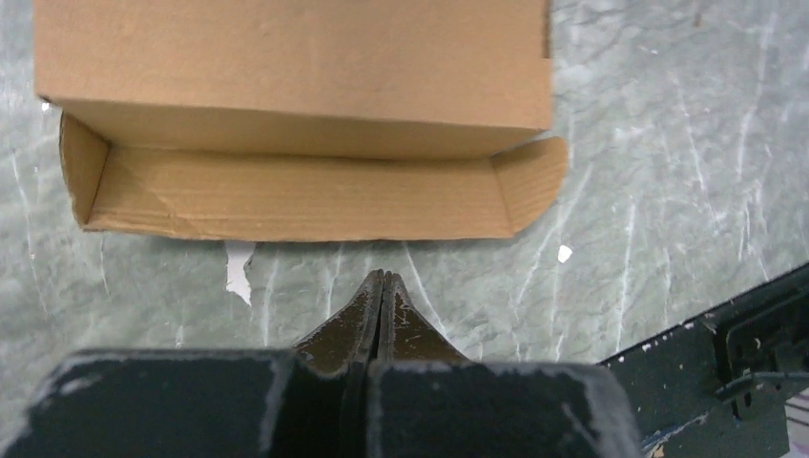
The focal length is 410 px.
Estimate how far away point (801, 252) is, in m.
0.303
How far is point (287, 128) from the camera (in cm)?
15.5
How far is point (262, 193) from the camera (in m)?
0.175
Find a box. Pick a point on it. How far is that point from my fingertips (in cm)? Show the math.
Where the fingertips would meet: pixel (386, 280), depth ≈ 14.9 cm
Box: pixel (277, 119), depth ≈ 14.7 cm
Forward = object depth - fingertip depth = 14.7 - 14.9 = -0.2 cm
Right of the fingertips ≈ -3.9 cm
Down from the fingertips ≈ -5.7 cm
Straight-line distance = √(forward² + right² + down²) = √((-0.2)² + (-3.9)² + (-5.7)²) = 6.9 cm
